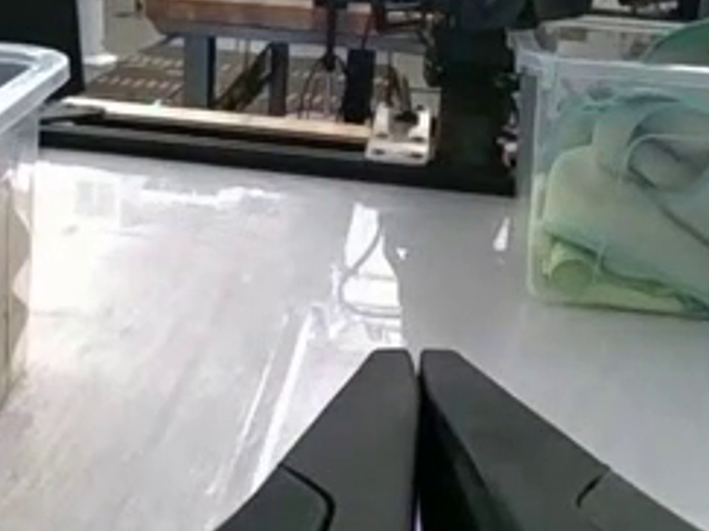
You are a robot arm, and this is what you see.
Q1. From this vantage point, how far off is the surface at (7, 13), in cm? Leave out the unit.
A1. 344.8

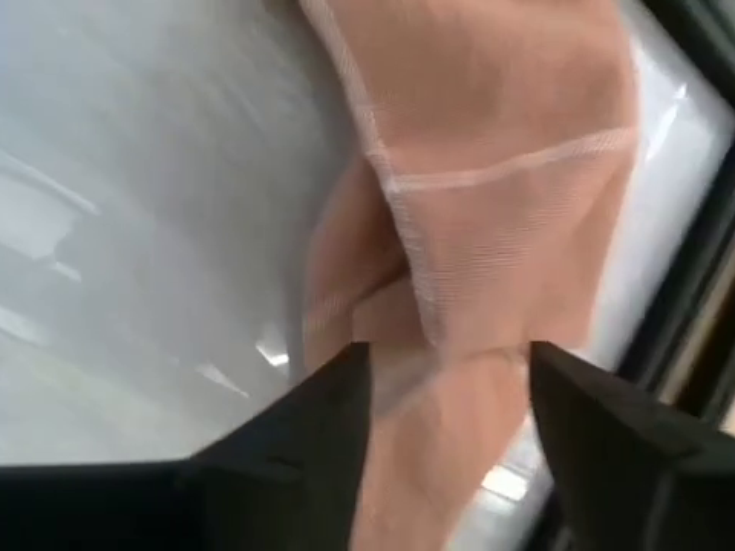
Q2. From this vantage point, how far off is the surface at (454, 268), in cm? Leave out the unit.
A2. 15.5

